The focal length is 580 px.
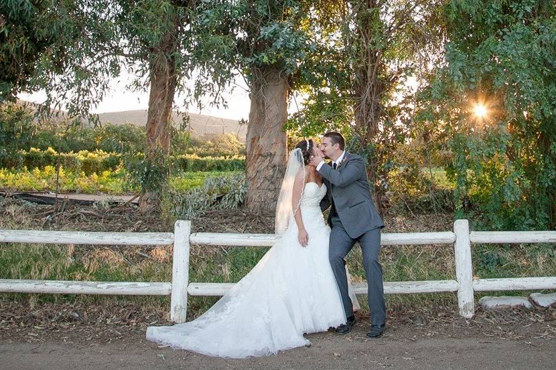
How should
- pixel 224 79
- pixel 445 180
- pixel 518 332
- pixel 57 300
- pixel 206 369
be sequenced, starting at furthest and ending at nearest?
pixel 445 180 > pixel 224 79 > pixel 57 300 > pixel 518 332 > pixel 206 369

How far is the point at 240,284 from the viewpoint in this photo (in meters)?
5.89

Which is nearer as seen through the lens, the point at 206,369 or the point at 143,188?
the point at 206,369

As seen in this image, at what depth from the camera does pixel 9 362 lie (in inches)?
193

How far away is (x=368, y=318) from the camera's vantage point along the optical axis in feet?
20.5

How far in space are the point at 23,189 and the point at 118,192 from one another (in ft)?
10.7

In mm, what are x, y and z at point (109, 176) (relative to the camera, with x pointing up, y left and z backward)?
(373, 7229, -24884)

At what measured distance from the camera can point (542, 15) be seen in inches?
333

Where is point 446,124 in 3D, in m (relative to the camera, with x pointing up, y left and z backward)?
(0.92, -2.54, -8.63)

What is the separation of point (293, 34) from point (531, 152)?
174 inches

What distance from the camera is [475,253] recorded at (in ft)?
31.5

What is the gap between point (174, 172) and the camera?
10.2 metres

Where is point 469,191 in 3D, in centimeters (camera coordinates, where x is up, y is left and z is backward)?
(-12, -334, -998)

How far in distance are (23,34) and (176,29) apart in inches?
112

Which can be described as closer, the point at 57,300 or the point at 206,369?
the point at 206,369

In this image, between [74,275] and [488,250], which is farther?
[488,250]

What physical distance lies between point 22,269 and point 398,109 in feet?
23.4

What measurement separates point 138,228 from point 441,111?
18.4 ft

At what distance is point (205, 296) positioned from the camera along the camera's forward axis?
6393mm

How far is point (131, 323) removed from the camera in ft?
20.0

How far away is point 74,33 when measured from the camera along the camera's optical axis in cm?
983

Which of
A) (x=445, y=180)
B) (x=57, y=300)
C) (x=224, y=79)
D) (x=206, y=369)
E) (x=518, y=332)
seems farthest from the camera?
(x=445, y=180)

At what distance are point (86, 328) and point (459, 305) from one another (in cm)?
396
